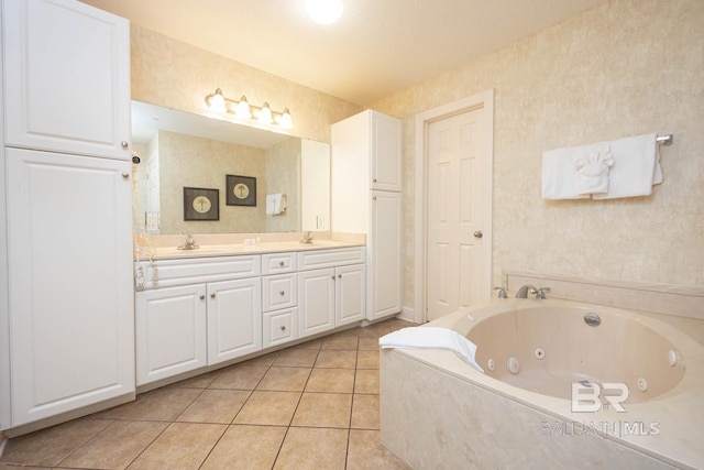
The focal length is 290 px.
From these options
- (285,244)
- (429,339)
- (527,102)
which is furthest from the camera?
(285,244)

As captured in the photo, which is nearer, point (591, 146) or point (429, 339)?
point (429, 339)

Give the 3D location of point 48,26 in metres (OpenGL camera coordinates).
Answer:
(-1.39, 0.95, -1.34)

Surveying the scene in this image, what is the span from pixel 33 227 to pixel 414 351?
5.80 feet

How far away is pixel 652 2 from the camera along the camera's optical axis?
163 centimetres

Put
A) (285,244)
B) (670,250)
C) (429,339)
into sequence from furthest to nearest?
(285,244) → (670,250) → (429,339)

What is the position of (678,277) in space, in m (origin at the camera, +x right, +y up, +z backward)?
(1.76, -0.23, -1.59)

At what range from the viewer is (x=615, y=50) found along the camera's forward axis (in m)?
1.75

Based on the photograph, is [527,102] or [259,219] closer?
[527,102]

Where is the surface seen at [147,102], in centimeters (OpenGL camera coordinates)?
(-143, 93, -206)

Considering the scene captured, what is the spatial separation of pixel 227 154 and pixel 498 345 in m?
2.41

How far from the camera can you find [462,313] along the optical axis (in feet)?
5.49

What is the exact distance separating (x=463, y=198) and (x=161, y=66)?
2.58m

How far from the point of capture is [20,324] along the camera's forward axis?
1.30 metres

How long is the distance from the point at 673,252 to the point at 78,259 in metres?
3.08

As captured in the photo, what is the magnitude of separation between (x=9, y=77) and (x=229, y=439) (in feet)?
6.10

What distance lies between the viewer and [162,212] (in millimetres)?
2117

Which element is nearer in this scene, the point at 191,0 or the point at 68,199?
the point at 68,199

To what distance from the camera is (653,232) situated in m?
1.65

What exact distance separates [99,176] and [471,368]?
192cm

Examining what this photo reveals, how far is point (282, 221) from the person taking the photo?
278cm

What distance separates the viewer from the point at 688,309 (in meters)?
1.55

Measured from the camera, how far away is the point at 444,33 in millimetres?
2092
